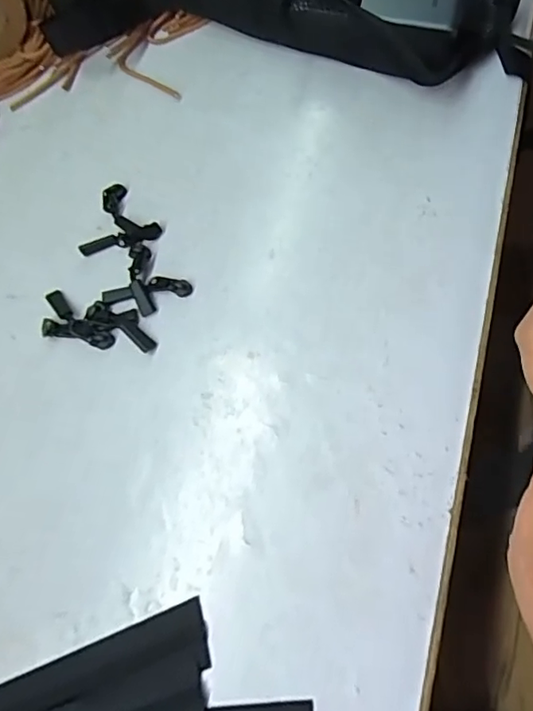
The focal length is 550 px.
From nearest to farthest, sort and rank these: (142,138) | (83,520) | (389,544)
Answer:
(389,544), (83,520), (142,138)

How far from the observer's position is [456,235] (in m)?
0.341

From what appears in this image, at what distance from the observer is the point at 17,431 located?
1.222ft

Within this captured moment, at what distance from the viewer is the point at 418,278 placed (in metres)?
0.341

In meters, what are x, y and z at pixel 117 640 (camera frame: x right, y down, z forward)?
(-0.068, 0.131, 0.336)

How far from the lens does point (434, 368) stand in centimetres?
32.7

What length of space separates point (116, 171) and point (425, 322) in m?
0.247

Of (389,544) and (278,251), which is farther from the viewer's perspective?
(278,251)

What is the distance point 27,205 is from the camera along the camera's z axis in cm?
41.1

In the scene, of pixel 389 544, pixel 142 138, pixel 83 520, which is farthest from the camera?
pixel 142 138

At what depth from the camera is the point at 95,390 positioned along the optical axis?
1.205 ft

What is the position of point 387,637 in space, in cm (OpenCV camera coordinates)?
(6.4, 13.0, 30.7)

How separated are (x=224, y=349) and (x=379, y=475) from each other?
0.388 ft

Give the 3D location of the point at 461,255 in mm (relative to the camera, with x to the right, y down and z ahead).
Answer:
(127, -66, 337)

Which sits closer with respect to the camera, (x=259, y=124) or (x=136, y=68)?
(x=259, y=124)

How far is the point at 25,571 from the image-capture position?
0.354m

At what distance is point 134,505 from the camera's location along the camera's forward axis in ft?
1.148

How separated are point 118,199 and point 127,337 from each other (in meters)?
0.104

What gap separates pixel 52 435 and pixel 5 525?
0.158 feet

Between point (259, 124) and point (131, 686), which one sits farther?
point (259, 124)

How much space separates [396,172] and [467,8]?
16.1 cm

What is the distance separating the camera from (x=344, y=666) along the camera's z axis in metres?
0.311

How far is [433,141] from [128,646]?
342mm
